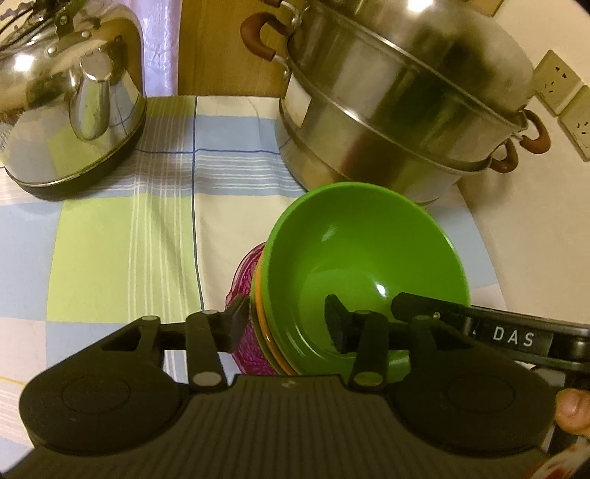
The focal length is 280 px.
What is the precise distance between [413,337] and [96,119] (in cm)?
27.3

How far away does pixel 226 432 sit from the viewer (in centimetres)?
4.3

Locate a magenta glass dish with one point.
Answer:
(245, 343)

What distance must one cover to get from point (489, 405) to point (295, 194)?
318 millimetres

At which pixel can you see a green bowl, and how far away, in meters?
[354,265], 0.211 meters

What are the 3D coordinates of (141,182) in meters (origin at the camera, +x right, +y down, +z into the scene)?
(-0.177, -0.061, 0.295)

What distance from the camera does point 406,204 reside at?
18.4cm

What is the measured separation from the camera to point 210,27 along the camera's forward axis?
0.961ft

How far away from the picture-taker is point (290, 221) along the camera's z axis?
15.9 centimetres

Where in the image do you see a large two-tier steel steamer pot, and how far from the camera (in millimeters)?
[398,107], 187 millimeters

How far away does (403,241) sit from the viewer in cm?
19.7

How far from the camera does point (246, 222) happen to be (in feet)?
1.012

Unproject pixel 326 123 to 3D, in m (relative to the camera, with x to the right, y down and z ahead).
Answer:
(0.036, -0.101, 0.240)

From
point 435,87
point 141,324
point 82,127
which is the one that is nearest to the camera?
point 141,324

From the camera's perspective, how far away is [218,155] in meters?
0.343

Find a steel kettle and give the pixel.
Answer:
(70,100)

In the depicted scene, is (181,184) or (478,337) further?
(181,184)

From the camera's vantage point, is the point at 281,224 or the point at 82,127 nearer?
the point at 281,224

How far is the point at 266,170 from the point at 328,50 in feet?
0.610

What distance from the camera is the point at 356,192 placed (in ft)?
0.597

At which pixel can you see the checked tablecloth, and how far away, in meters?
(122, 236), 0.259 meters

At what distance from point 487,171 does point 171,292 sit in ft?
1.728
